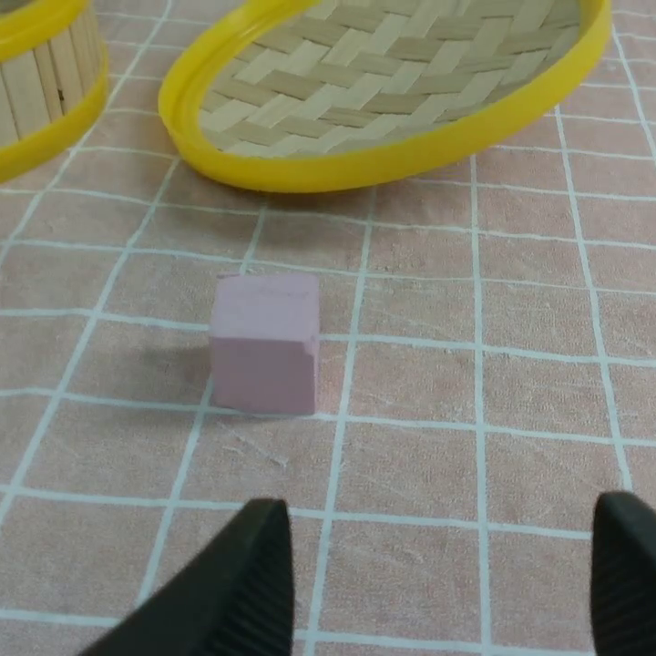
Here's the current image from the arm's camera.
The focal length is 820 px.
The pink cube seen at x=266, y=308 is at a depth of 27.5 cm.
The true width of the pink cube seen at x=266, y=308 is 3.4 cm.
